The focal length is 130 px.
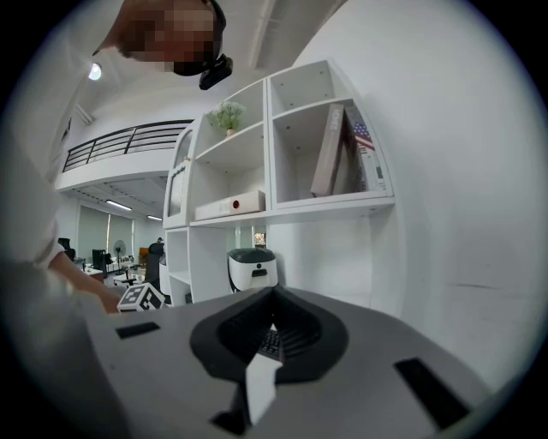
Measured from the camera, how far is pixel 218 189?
0.663 meters

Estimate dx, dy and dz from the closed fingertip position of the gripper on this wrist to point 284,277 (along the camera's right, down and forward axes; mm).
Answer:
(117, 598, 1311)

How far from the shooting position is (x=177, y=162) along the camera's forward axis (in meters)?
0.614

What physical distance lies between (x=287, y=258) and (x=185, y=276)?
991mm

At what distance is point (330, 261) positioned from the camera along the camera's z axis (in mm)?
728

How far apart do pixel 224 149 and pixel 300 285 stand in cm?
114.6

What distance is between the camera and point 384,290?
27.3 centimetres

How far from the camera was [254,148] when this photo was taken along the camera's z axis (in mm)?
506

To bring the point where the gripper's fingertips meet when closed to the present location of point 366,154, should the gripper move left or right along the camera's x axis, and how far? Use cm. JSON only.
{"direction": "right", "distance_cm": 21.5}

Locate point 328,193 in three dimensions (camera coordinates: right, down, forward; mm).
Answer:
(118, -61, 271)

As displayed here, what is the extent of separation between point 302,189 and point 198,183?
1.602 ft

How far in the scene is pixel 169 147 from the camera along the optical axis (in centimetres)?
188.8

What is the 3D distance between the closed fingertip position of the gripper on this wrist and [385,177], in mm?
305

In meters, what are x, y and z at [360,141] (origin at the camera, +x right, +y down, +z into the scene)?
(0.204, -0.190, 0.246)

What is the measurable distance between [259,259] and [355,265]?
38.34 inches

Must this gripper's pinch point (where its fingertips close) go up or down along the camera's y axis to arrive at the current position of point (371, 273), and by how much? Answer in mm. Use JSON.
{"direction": "down", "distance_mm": 149}

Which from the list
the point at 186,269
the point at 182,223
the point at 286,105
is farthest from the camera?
the point at 186,269

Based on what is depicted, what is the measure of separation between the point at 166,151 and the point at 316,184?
2.735m

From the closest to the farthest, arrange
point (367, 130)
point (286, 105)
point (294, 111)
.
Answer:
point (367, 130), point (294, 111), point (286, 105)

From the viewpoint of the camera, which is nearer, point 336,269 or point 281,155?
point 281,155

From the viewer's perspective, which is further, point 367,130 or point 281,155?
point 281,155

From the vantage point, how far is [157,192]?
2594 millimetres

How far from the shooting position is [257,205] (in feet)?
1.111

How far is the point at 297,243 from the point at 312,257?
0.253 metres

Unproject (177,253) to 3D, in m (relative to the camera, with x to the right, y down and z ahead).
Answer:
(-0.575, 0.192, 0.645)

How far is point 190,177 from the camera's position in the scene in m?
0.512

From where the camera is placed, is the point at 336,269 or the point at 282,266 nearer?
the point at 336,269
